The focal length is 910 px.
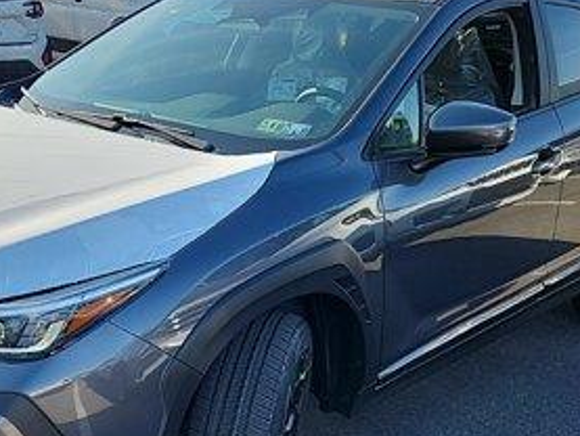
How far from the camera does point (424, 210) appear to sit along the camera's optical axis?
2993 mm

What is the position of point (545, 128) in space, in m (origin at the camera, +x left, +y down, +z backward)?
(-0.98, -0.34, -3.68)

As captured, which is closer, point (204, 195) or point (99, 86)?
point (204, 195)

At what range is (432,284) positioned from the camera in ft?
10.2

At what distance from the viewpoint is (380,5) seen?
3.34 metres

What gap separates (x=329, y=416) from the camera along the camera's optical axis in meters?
3.59

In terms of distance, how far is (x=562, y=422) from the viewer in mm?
3729

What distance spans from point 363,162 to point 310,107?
30 centimetres

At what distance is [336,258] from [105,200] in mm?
689

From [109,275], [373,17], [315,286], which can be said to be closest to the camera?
[109,275]

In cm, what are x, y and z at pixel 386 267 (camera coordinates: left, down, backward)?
(-29, 15, -285)

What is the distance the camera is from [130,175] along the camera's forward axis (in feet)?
8.13

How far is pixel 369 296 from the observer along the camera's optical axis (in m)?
2.79

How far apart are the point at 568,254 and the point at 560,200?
0.31 m

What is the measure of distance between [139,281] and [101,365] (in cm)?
22

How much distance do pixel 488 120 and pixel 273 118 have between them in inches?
25.9

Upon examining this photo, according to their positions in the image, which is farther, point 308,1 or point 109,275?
point 308,1

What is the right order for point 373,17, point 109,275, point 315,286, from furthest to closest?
point 373,17 → point 315,286 → point 109,275

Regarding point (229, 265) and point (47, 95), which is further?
point (47, 95)

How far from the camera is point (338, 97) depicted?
9.72 ft

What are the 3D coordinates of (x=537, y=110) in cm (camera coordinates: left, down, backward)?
(-95, -42, -369)

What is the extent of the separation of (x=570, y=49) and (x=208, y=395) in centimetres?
249

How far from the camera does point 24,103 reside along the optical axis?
3.30 meters
